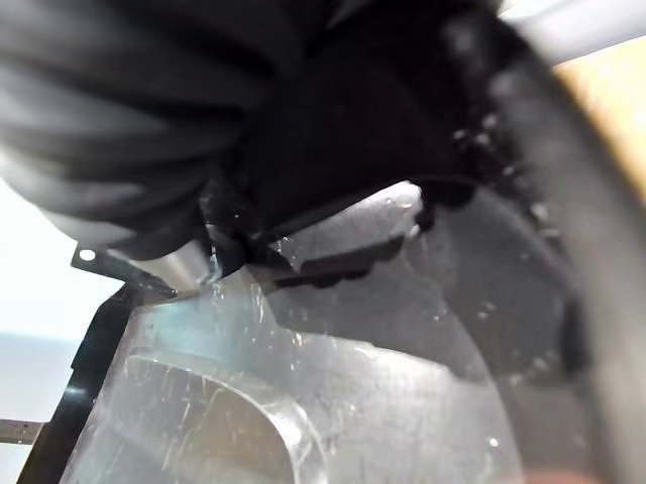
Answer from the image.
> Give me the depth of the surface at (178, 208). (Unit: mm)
83mm, roughly.
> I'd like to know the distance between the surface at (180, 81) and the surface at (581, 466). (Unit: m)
Looks like 0.117m.
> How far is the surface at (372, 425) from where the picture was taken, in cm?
Maybe 9.7cm.
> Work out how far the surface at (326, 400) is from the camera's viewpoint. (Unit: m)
About 0.105m from the camera.
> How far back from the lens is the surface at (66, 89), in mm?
I'd say 48mm.
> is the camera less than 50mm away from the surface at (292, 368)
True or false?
False
